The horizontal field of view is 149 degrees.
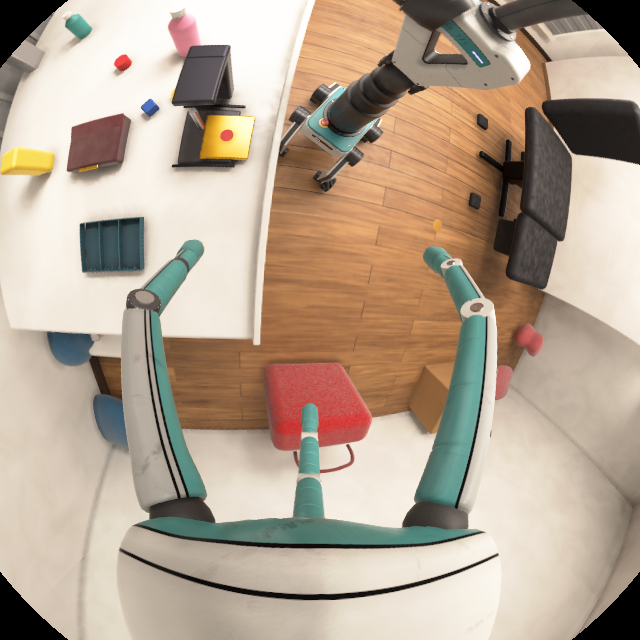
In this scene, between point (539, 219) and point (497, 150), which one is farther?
point (497, 150)

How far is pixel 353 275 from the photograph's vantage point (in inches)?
60.86

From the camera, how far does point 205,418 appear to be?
1712 mm

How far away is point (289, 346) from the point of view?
5.375ft

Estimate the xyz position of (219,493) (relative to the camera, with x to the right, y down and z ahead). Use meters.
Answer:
(-0.678, 1.171, 1.270)

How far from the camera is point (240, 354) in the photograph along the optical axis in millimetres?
1564

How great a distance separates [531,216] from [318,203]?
4.668 feet

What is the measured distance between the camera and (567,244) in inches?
63.20

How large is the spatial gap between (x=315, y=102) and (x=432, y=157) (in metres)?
0.877

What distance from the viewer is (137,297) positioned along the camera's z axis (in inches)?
2.85

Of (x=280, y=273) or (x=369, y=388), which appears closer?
(x=280, y=273)

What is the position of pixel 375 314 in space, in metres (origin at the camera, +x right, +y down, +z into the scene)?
(0.395, -0.039, 1.717)

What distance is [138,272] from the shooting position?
0.525 meters

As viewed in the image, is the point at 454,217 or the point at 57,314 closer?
the point at 57,314

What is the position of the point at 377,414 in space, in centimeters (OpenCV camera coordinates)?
(55.9, 91.8, 222.1)

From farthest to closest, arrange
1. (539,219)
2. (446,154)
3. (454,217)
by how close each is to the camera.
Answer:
1. (454,217)
2. (446,154)
3. (539,219)

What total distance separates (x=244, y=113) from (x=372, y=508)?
2.100m

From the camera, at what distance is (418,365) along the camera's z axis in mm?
2084

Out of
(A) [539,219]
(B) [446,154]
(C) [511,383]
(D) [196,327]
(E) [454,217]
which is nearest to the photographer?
(D) [196,327]

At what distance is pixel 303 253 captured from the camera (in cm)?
140.2

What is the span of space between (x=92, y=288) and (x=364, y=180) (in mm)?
1440

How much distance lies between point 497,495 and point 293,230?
8.539ft

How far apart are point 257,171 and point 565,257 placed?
3076 millimetres
